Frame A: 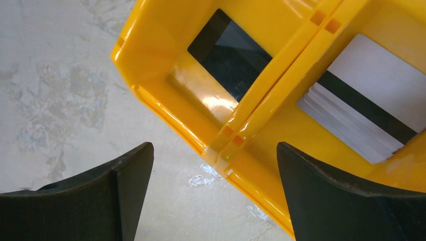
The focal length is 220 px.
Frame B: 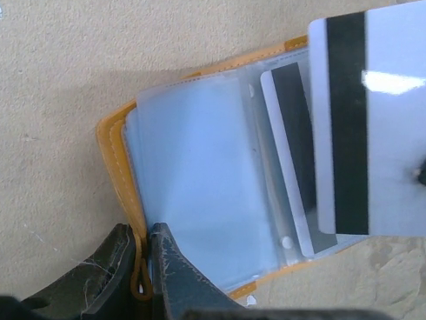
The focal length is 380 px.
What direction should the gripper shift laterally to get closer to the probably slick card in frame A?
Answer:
right
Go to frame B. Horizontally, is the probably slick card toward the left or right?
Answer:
right
